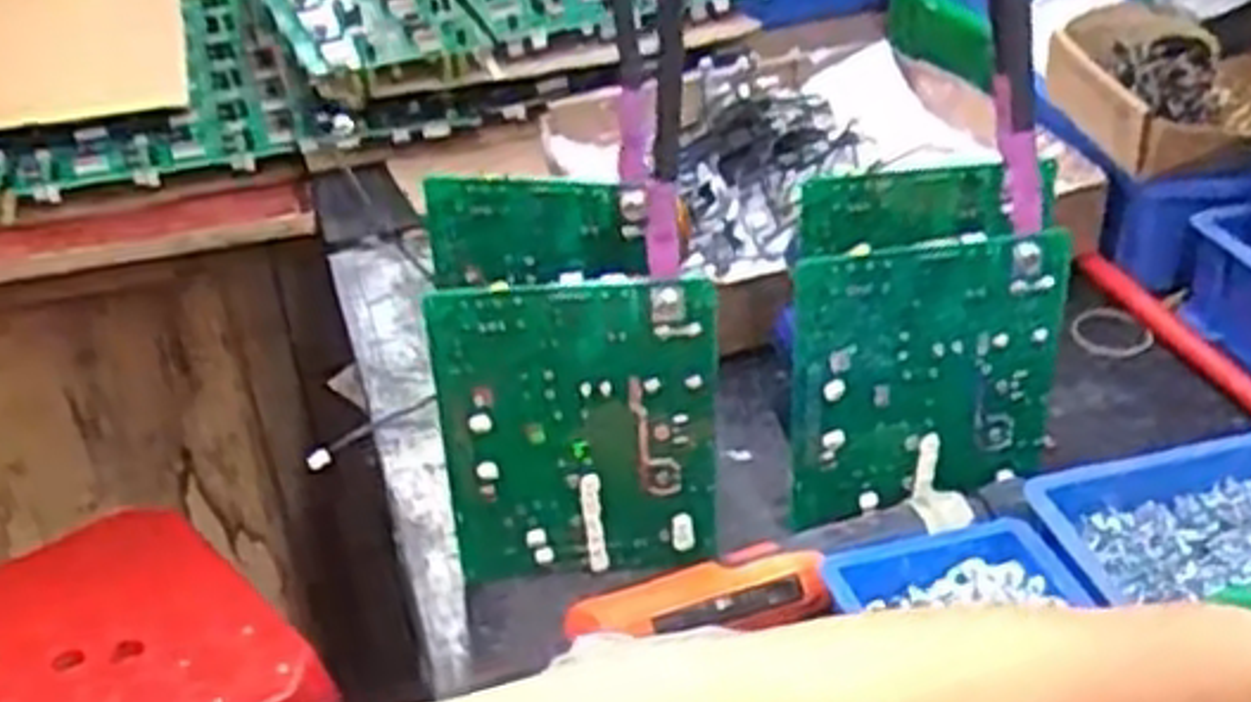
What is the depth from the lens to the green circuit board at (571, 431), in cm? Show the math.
Edge pixels: (596, 280), (596, 576)
Physical span parallel to the image plane ~ 13.2 cm
Span in the image = 576 - 280 = 296 px
Focal length ~ 1430 px
Distance from the camera = focal length * physical span / span in the image = 1430 * 13.2 / 296 = 63.8 cm
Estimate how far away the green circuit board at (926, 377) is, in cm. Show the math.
Edge pixels: (1064, 233), (795, 528)
Physical span parallel to the image plane ~ 18.1 cm
Span in the image = sqrt((1064 - 795)**2 + (528 - 233)**2) = 399 px
Distance from the camera = focal length * physical span / span in the image = 1430 * 18.1 / 399 = 64.9 cm
